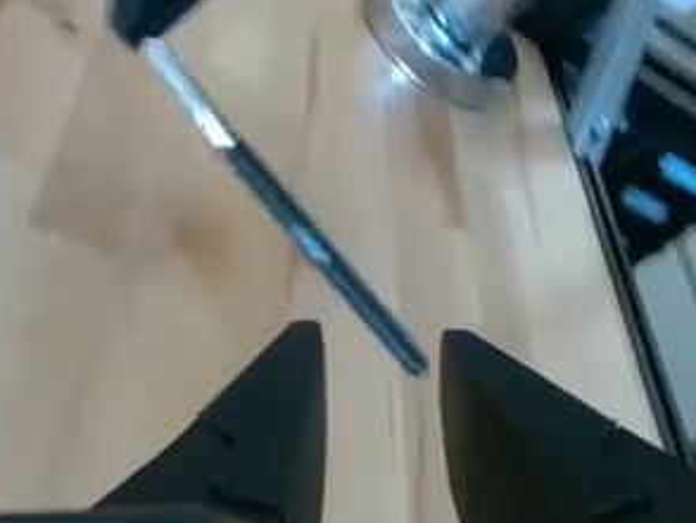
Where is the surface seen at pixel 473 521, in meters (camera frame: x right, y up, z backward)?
(0.015, -0.030, -0.092)

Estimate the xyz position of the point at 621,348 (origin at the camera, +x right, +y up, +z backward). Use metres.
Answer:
(0.126, -0.040, -0.361)

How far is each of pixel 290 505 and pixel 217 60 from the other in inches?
10.66

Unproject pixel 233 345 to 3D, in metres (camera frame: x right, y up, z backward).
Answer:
(-0.035, -0.025, -0.236)

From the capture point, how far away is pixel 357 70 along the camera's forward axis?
370mm

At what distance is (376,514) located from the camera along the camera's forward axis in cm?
23.1

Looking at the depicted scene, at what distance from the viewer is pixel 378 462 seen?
0.796ft

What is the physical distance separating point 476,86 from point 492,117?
24 millimetres

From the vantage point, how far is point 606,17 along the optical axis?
47.3 centimetres

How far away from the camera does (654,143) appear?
1.923 ft

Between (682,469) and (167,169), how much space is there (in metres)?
0.219

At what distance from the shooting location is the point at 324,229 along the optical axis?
29.0 cm

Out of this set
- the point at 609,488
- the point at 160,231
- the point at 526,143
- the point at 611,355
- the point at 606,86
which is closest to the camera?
the point at 609,488

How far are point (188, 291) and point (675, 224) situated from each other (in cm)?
51.8

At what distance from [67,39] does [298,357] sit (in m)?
0.221

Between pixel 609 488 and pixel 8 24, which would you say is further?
pixel 8 24

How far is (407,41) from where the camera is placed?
15.43 inches

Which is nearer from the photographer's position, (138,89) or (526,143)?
(138,89)

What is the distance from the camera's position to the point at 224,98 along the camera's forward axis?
0.985 feet

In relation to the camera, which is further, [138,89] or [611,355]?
[611,355]

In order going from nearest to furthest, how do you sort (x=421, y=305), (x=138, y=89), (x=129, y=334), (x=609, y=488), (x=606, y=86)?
1. (x=609, y=488)
2. (x=129, y=334)
3. (x=138, y=89)
4. (x=421, y=305)
5. (x=606, y=86)

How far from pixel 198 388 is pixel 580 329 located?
0.197 metres

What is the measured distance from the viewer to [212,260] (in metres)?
0.251
